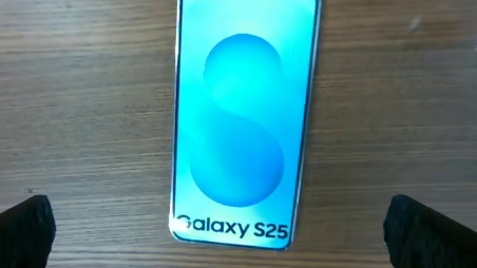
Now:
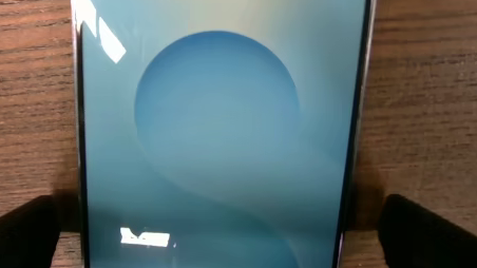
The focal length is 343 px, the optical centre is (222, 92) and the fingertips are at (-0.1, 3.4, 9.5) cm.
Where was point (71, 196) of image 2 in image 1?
[167, 114]
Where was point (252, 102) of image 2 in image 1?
[260, 67]
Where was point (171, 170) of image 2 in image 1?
[219, 100]
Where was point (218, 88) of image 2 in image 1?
[244, 60]
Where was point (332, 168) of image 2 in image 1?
[299, 100]
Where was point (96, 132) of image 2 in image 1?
[185, 82]
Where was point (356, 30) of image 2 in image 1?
[310, 33]
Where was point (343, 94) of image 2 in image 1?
[304, 64]
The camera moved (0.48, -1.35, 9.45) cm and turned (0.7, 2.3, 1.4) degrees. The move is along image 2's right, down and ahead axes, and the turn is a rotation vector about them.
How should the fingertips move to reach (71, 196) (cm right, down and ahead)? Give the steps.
In image 1: (167, 114)
Lens distortion: small
Corrected for the turn = (167, 114) rotated by (-0.7, -2.3, -1.4) degrees = (153, 120)
Parallax in x = 153 - 71 = 82 px
Pixels from centre = 153 - 222 = -69 px
Depth = (focal length × move right - pixels from centre × move ahead) / parallax = (343 × 0.48 - (-69) × 9.45) / 82 = (164.64 - (-652.05)) / 82 = 816.69 / 82 = 10.0 cm
Right of the camera = (x - centre x) × depth / focal length = (71 - 222) × 10.0 / 343 = -4.4 cm
Down from the camera = (y - centre y) × depth / focal length = (196 - 92) × 10.0 / 343 = 3.0 cm
Offset = (right, down, depth) - fingertips = (-4.4, 3.0, 10.0) - (-0.1, 3.4, 9.5) = (-4.3, -0.4, 0.5) cm
Is that point where the fingertips would close? maybe
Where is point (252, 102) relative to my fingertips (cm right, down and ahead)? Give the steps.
In image 1: (260, 67)
Lens distortion: small
Corrected for the turn = (260, 67) rotated by (-0.7, -2.3, -1.4) degrees = (246, 71)
Parallax in y = 71 - 102 = -31 px
Pixels from centre = 71 - 92 = -21 px
Depth = (focal length × move down - pixels from centre × move ahead) / parallax = (343 × (-1.35) - (-21) × 9.45) / (-31) = (-463.05 - (-198.45)) / (-31) = -264.6 / (-31) = 8.5 cm
Right of the camera = (x - centre x) × depth / focal length = (252 - 222) × 8.5 / 343 = 0.7 cm
Down from the camera = (y - centre y) × depth / focal length = (102 - 92) × 8.5 / 343 = 0.2 cm
Offset = (right, down, depth) - fingertips = (0.7, 0.2, 8.5) - (-0.1, 3.4, 9.5) = (0.8, -3.2, -1.0) cm
Is that point where the fingertips would close? no
